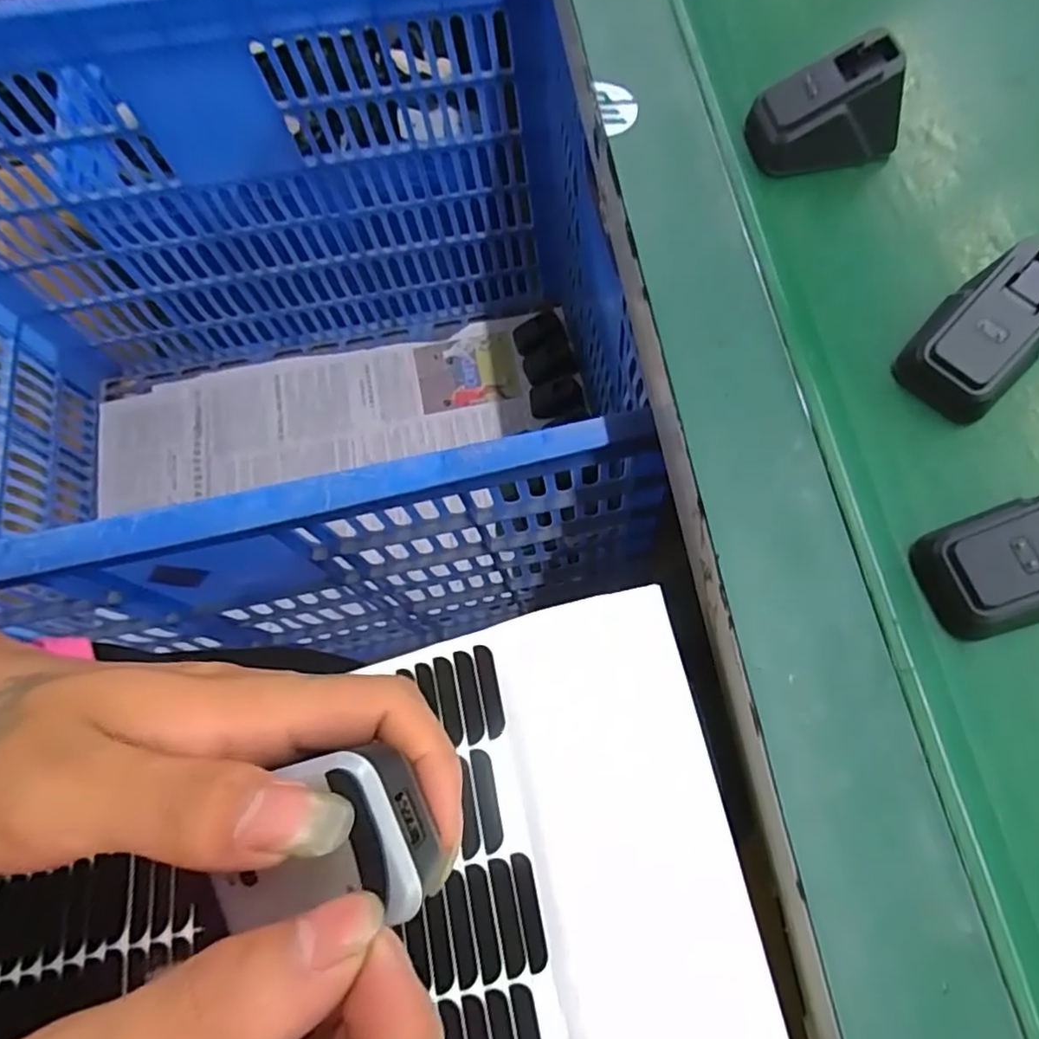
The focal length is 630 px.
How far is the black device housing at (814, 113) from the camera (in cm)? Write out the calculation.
Endpoints: (747, 147), (905, 63)
Physical size ≈ 8.3 cm
Apparent size = sqrt((905 - 747)^2 + (147 - 63)^2) = 179 px
Distance = focal length * physical size / apparent size = 630 * 8.3 / 179 = 29.2 cm
